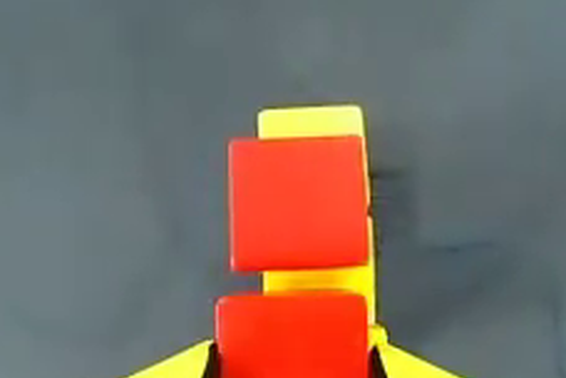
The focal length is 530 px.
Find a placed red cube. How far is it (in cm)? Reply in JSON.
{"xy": [301, 205], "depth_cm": 11.4}
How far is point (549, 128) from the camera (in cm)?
24.4
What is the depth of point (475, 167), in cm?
23.9
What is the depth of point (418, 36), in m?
0.255
